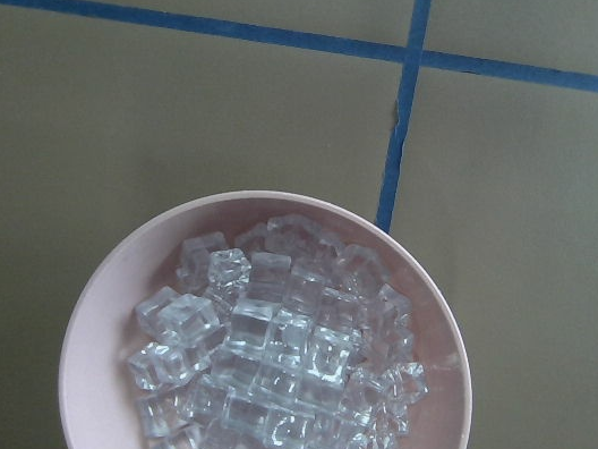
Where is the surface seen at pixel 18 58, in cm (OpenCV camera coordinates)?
(-18.9, -11.2, 36.2)

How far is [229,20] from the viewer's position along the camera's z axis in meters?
0.34

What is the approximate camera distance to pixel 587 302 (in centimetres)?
32.9

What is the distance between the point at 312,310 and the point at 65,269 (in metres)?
0.18

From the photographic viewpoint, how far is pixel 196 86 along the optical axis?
0.35m

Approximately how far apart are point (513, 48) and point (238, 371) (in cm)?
25.8

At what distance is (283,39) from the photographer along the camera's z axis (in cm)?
34.1

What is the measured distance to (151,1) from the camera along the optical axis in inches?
13.76

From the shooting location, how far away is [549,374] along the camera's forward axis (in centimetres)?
33.4

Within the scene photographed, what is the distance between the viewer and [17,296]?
37.3 centimetres

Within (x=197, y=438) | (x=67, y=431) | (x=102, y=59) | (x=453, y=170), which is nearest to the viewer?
(x=67, y=431)

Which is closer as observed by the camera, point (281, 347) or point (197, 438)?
point (281, 347)

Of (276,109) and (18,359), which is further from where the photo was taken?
(18,359)

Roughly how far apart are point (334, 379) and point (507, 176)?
0.554 ft

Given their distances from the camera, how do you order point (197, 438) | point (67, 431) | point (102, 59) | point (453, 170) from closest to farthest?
point (67, 431), point (197, 438), point (453, 170), point (102, 59)

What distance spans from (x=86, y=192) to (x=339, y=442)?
0.760 feet

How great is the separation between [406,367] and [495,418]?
90 millimetres

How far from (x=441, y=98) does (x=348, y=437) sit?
21.4 cm

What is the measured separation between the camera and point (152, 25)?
350mm

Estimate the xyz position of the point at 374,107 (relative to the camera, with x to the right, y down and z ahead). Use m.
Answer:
(0.049, -0.076, 0.337)

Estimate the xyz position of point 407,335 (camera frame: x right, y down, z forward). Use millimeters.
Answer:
(63, 65, 303)

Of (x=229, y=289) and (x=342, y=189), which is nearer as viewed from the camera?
(x=229, y=289)

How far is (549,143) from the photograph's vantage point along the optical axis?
32.5cm
